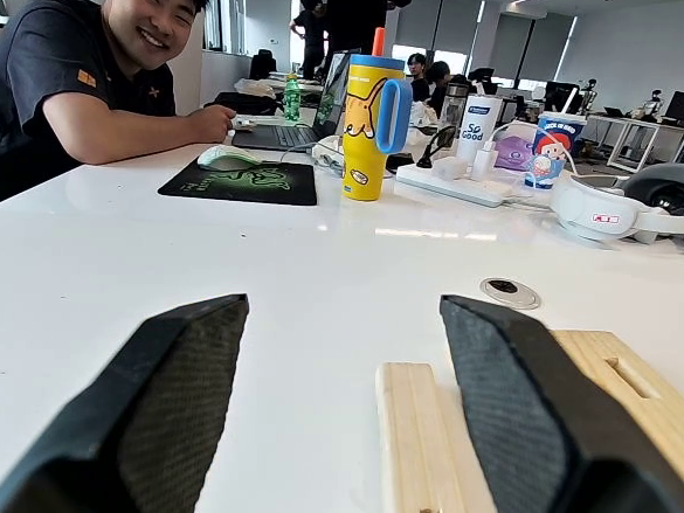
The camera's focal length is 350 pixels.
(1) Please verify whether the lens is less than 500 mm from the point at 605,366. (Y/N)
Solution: Y.
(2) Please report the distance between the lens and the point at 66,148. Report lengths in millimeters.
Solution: 628
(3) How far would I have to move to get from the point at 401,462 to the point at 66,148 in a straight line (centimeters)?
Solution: 74
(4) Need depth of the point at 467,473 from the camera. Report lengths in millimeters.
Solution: 167
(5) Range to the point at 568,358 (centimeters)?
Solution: 6
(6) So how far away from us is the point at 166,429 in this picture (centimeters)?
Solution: 6
